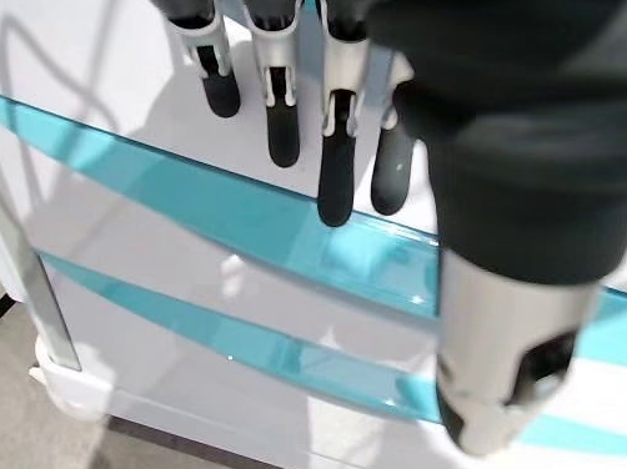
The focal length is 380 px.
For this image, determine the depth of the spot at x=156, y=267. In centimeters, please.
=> 21.6 cm.
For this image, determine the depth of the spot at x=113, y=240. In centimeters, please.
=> 20.9 cm.
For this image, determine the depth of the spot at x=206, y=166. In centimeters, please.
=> 16.3 cm.
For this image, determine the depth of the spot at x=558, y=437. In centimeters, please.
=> 22.7 cm.
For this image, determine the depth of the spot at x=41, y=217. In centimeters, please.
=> 21.3 cm.
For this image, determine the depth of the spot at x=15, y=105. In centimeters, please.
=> 16.8 cm.
